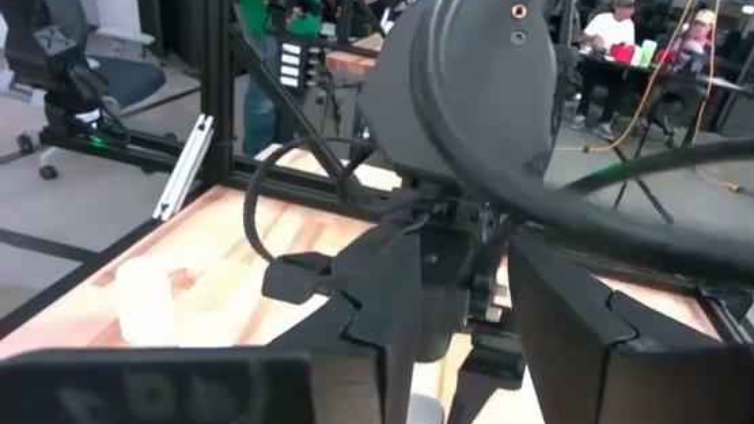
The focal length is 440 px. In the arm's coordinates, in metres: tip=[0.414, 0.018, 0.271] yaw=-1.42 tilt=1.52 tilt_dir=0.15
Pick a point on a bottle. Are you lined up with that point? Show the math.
Bottle: pixel (143, 286)
Spot straight below the gripper: below the picture
Error right in the picture ~ -0.229 m
Error up in the picture ~ 0.218 m
Picture right, in the arm's axes = (cos(yaw), sin(yaw)) = (cos(-1.42), sin(-1.42)) = (0.150, -0.989)
Picture up, in the arm's axes = (-sin(yaw), cos(yaw)) = (0.989, 0.150)
Move = error right * picture right + error up * picture up = -0.229 * (0.150, -0.989) + 0.218 * (0.989, 0.150) = (0.181, 0.259) m
New position = tip + move = (0.414, 0.018) + (0.181, 0.259) = (0.595, 0.277) m
Distance to move = sqrt(0.181**2 + 0.259**2) = 0.316 m
Lined up (within 0.02 m)? 0.316 >= 0.02, so no
